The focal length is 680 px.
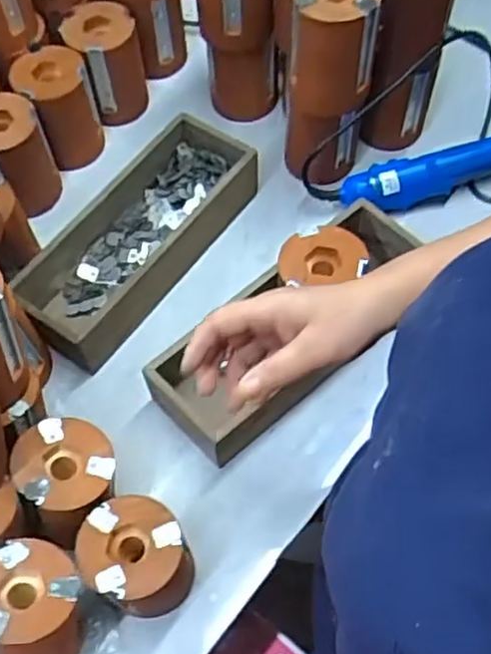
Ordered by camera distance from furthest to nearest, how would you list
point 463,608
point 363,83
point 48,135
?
point 48,135 > point 363,83 > point 463,608

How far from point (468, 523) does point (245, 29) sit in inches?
24.89

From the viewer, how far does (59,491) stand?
50.6cm

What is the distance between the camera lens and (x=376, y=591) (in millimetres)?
270

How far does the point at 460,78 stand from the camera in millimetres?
880

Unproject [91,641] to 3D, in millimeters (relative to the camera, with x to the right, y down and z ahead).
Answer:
(-129, 263, 539)

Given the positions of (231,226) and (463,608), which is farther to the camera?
(231,226)

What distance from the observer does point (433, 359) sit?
1.005 ft

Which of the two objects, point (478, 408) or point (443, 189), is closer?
point (478, 408)

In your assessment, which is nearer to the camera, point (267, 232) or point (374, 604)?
point (374, 604)

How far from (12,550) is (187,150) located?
0.483 m

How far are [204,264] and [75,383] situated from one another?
0.187m

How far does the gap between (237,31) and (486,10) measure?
462 mm

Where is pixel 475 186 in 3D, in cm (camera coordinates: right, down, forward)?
(25.5, -15.1, 79.3)

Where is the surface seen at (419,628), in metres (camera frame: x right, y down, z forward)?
(0.064, 0.110, 0.238)

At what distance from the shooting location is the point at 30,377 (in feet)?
1.819

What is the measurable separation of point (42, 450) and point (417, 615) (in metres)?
0.358

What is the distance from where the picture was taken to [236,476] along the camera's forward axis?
62.4 centimetres

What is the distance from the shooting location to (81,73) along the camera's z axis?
75.8cm

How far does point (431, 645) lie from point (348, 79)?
1.867 ft

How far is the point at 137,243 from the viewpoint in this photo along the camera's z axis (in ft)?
2.417

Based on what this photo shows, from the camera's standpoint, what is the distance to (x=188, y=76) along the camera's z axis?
3.021 feet

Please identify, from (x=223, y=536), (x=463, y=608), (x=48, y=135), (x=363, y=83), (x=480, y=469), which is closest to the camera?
(x=463, y=608)
